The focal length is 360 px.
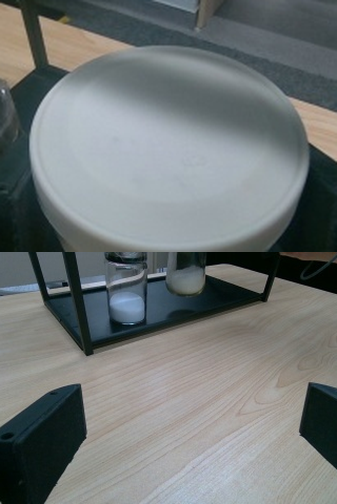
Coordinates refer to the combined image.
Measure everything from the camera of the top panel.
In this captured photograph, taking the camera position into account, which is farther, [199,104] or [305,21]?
[305,21]

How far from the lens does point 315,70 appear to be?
158.3cm

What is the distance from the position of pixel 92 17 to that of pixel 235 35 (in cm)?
70.5

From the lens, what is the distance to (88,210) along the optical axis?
0.062m

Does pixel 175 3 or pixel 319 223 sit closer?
pixel 319 223

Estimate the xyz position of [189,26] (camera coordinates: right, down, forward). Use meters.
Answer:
(0.097, -0.483, 1.751)

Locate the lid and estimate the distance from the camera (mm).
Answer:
[168, 153], 72 mm

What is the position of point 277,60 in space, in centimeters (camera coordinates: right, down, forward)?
(46.9, -28.5, 161.6)

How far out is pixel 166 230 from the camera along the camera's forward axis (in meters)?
0.061

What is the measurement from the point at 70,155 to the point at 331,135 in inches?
11.57

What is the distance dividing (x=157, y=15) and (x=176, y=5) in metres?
0.113

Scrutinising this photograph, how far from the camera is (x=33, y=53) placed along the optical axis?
0.321 meters

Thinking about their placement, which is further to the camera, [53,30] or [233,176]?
[53,30]

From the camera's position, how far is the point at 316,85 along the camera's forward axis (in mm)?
1519

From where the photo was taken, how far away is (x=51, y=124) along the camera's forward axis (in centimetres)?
7.6

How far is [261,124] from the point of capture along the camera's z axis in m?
0.080

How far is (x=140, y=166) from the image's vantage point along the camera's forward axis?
2.75 inches

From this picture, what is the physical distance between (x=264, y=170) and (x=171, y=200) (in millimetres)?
20
